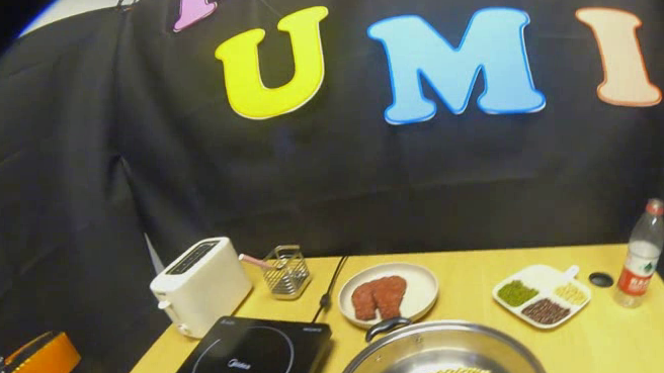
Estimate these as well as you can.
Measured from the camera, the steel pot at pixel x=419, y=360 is 398 mm away.
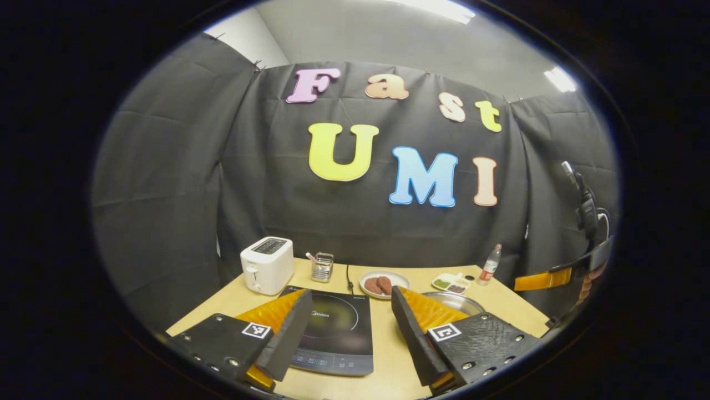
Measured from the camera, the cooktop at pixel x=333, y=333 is 326 mm away.
